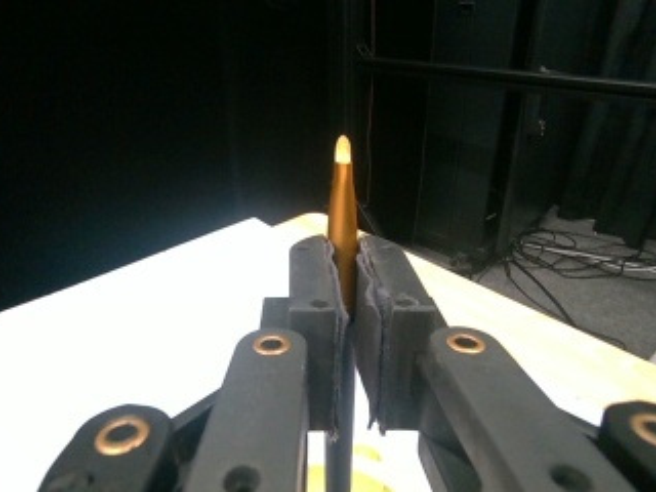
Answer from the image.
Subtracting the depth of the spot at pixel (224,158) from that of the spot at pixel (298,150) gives one hundred seventy-nine millimetres.
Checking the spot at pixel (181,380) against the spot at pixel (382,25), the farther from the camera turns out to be the spot at pixel (382,25).
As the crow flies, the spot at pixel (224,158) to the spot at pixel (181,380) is eight hundred twenty-seven millimetres.
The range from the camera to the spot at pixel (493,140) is one thousand four hundred ten millimetres.
